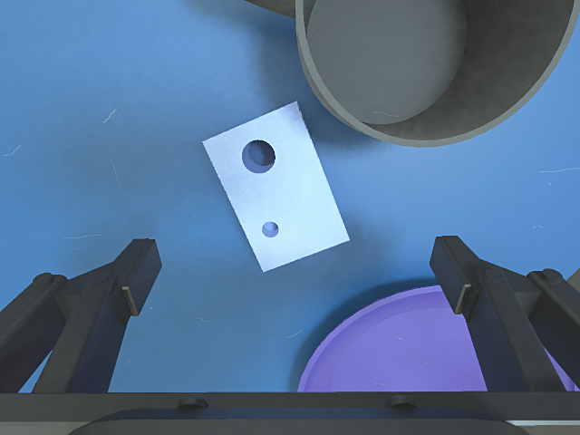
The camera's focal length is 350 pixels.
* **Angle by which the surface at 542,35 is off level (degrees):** 89
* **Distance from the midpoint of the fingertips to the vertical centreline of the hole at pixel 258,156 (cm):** 2.9
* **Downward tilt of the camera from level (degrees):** 73
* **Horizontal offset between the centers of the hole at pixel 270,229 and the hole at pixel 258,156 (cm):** 3.5
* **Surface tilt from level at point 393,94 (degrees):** 0
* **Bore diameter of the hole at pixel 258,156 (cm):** 1.5
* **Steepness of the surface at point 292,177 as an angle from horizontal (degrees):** 0
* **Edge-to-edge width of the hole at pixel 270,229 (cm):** 0.8
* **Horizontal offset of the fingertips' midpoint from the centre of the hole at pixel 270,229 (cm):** 1.6
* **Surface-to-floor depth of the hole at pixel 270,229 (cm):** 1.0
